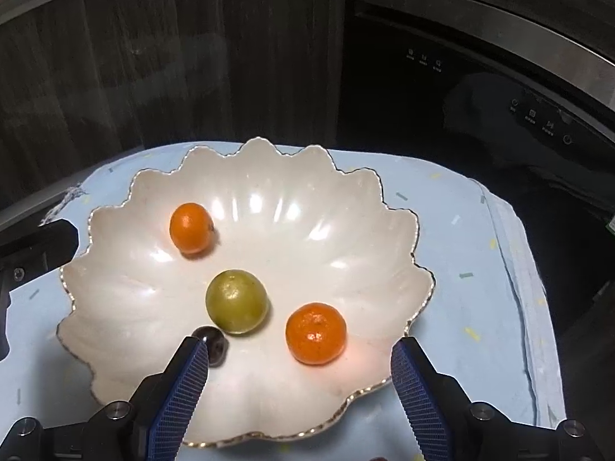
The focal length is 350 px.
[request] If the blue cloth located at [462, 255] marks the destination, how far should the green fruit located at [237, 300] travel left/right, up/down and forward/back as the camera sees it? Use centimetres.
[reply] 20.6 centimeters to the right; 3.1 centimeters up; 7.4 centimeters forward
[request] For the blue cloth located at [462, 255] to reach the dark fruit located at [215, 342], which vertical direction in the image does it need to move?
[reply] down
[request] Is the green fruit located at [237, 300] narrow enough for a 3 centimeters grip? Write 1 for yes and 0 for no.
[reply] 0
